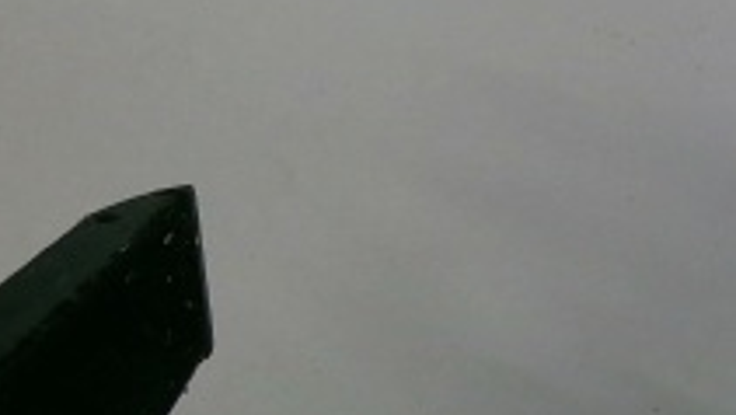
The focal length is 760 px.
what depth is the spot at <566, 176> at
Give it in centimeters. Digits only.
16.1
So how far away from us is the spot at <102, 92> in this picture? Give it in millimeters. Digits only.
203
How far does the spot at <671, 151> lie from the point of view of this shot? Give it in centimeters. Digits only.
16.0
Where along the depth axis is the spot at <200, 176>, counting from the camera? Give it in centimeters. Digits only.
18.0
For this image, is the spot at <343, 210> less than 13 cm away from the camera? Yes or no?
No
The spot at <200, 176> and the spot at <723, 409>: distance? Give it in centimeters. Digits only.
12.0
